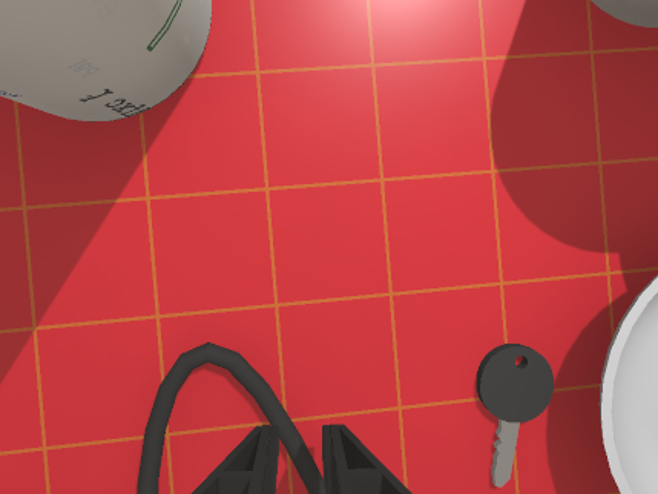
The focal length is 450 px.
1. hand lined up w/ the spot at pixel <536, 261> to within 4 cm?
No
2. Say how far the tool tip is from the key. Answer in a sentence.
The separation between the fingertips and the key measures 6.8 cm.
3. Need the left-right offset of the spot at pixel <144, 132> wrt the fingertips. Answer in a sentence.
I need to move sideways to line up with the spot at pixel <144, 132>, and the move is 4.6 cm to the left.
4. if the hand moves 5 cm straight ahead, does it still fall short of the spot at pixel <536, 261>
No
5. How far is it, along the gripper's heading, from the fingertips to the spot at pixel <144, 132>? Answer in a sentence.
The spot at pixel <144, 132> lies ahead of the gripper tips, along the gripper axis, by 1.6 cm.
